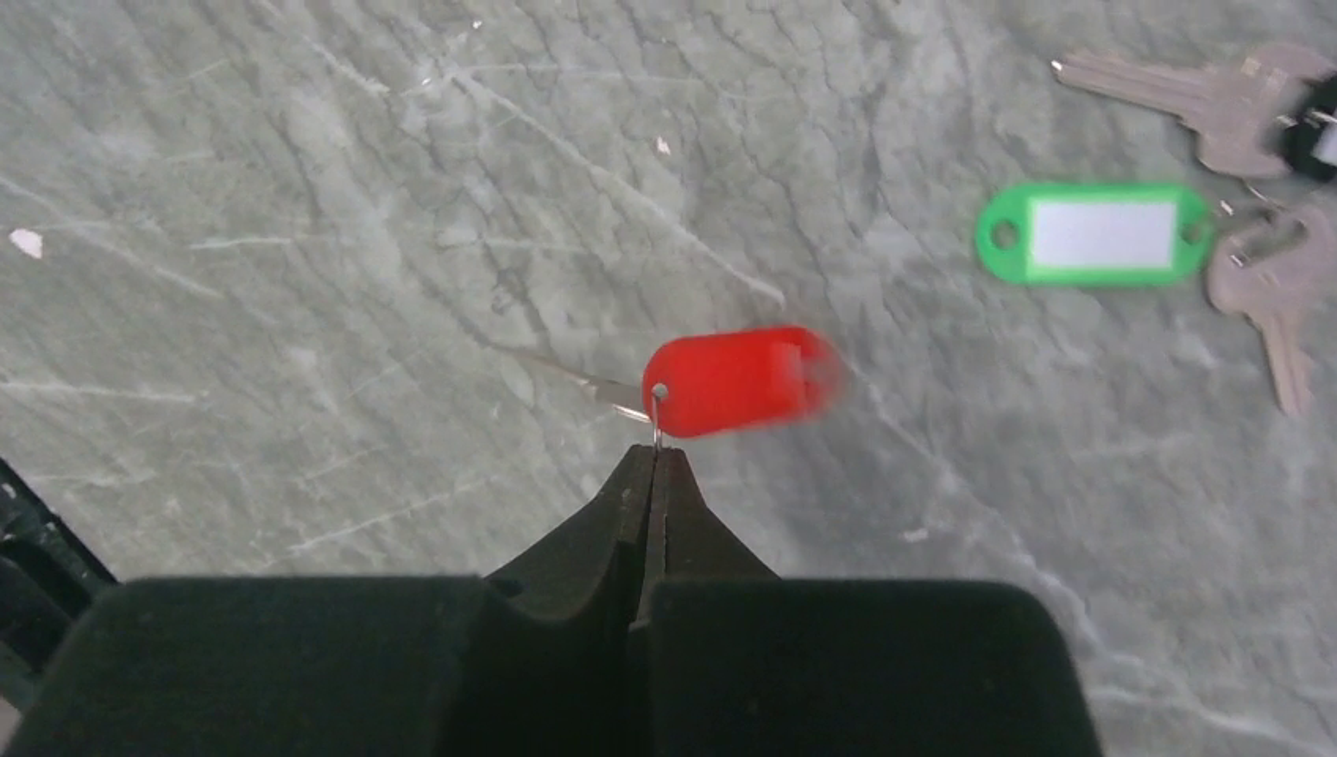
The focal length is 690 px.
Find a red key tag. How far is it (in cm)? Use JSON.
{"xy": [759, 377], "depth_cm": 15.1}
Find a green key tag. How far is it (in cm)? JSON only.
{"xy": [1065, 235], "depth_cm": 15.0}
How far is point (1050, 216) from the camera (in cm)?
14.9
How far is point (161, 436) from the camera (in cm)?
21.7
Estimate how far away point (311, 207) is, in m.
0.175
